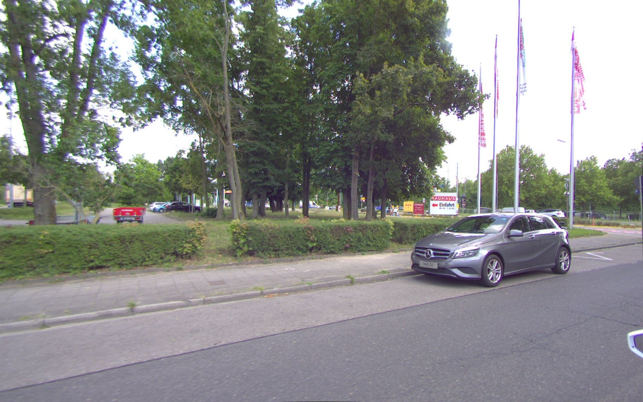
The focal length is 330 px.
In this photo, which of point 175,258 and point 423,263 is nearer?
point 423,263

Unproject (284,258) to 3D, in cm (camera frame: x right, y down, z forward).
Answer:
(-103, 137, 862)

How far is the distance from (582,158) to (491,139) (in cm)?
6847

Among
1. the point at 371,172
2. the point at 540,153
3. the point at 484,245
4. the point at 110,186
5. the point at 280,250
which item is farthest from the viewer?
the point at 540,153

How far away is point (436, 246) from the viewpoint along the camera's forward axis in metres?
6.76

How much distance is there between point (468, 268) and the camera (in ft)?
20.6

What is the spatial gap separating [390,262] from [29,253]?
7.56 meters

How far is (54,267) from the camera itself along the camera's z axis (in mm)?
6258

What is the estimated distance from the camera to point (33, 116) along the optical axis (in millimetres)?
11483

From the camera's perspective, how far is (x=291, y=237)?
874cm

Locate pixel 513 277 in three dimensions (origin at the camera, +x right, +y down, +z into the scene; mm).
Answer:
(4075, 1534, 7086)

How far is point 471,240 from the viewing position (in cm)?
652

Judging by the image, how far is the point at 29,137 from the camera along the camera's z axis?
1155 centimetres

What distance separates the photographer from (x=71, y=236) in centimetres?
642

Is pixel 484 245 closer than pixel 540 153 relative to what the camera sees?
Yes

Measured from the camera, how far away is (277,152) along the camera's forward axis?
123 ft

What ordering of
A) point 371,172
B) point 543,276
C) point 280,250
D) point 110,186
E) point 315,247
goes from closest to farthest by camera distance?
point 543,276 → point 280,250 → point 315,247 → point 110,186 → point 371,172

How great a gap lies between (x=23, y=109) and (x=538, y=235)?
55.6ft

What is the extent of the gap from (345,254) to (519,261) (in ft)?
14.0

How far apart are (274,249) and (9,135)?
2755 centimetres

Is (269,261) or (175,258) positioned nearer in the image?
(175,258)

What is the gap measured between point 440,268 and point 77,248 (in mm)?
7184

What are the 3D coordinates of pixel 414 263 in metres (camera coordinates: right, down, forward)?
(1.99, 1.27, 7.24)
